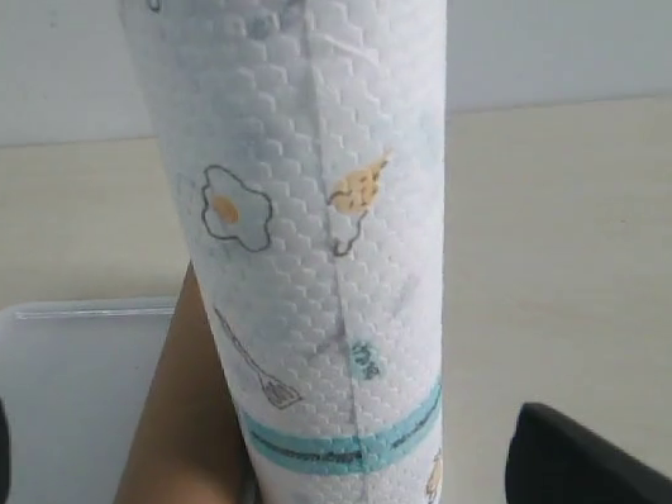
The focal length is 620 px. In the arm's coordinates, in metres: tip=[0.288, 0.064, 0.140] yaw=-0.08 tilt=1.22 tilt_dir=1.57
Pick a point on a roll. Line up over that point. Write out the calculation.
Roll: at (296, 108)
Going straight down, the gripper lands: below the image
Offset right in the image ≈ 0.015 m
Offset up in the image ≈ 0.059 m
Image right, in the arm's axes = (cos(yaw), sin(yaw)) = (cos(-0.08), sin(-0.08)) = (0.997, -0.080)
Image up, in the arm's axes = (-sin(yaw), cos(yaw)) = (0.080, 0.997)
Move = offset right × image right + offset up × image up = 0.015 × (0.997, -0.080) + 0.059 × (0.080, 0.997) = (0.020, 0.058) m
Goal = tip + move = (0.288, 0.064) + (0.020, 0.058) = (0.308, 0.122) m
Length of the move = √(0.020² + 0.058²) = 0.061 m
Lined up already (within 0.02 m)? 0.061 ≥ 0.02, so no
